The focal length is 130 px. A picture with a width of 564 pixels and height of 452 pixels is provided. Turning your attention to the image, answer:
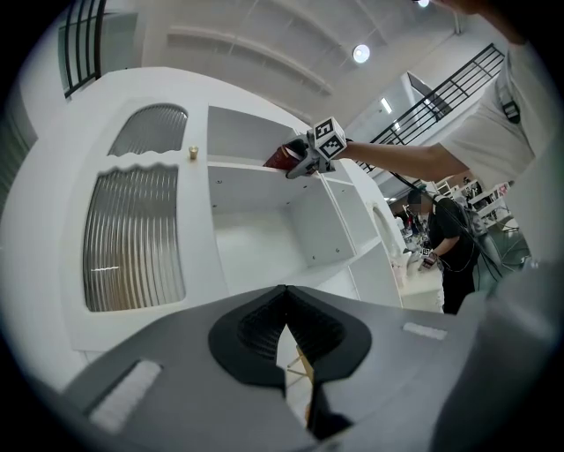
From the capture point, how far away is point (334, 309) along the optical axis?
2.57 inches

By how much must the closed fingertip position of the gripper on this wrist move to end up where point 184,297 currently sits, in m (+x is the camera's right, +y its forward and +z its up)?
(-0.150, 0.041, -0.052)

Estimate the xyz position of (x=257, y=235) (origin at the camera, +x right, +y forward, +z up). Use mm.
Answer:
(-101, 518, -42)

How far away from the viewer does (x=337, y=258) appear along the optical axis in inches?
18.03

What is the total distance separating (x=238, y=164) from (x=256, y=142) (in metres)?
0.370

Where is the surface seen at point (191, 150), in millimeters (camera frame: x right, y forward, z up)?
(-179, 210, 145)

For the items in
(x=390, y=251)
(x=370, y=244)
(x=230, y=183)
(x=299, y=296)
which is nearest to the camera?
(x=299, y=296)

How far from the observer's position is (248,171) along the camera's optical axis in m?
0.320

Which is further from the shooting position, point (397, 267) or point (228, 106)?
point (397, 267)

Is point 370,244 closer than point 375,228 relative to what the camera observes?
Yes

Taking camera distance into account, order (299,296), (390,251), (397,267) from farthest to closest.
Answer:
(390,251)
(397,267)
(299,296)

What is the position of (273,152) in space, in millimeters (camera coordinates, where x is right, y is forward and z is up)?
(-53, 671, 394)

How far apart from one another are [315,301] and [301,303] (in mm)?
11

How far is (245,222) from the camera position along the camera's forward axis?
51.0 cm

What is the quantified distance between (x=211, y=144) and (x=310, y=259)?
67.5cm

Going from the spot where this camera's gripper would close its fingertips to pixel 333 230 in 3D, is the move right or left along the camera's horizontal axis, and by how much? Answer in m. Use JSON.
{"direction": "right", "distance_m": 0.173}

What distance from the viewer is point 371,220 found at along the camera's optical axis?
0.591m

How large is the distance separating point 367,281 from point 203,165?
87.1cm

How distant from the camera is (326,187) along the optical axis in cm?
47.2

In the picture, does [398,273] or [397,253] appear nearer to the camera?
[398,273]

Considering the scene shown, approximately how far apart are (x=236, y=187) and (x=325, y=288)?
57.5cm

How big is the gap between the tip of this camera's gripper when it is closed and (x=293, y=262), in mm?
456

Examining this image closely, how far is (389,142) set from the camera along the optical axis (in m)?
3.327

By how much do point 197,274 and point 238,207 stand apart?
0.337m

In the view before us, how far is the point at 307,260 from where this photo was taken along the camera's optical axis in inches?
23.03

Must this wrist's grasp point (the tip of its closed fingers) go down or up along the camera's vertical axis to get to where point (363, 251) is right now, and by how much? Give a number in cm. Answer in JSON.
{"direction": "down", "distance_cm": 4.8}

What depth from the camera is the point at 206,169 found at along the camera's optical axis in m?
0.243
